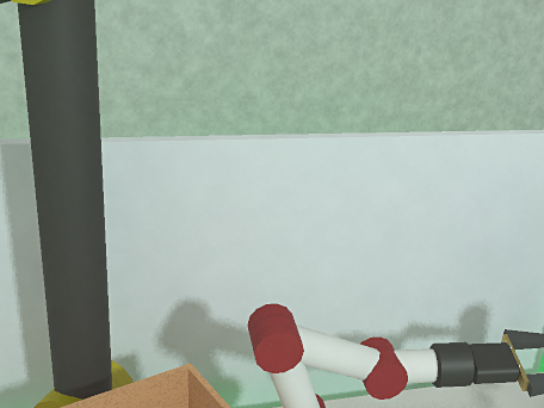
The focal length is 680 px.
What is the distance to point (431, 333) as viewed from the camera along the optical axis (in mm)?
1201

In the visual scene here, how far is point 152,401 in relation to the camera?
0.824 m

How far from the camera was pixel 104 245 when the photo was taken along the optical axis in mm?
832

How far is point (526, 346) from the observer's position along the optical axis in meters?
0.885

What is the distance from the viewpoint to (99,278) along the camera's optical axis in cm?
83.4

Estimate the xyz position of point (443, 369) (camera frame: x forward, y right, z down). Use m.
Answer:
(0.826, 0.215, 0.208)

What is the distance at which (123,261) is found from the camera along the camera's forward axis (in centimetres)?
101.4

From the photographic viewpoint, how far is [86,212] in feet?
2.580

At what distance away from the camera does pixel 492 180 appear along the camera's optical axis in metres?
1.101

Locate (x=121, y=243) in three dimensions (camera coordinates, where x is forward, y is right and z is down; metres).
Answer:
(1.003, -0.220, 0.060)

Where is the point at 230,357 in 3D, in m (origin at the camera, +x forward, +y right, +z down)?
(1.124, -0.069, 0.257)

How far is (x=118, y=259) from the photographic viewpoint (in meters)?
1.011
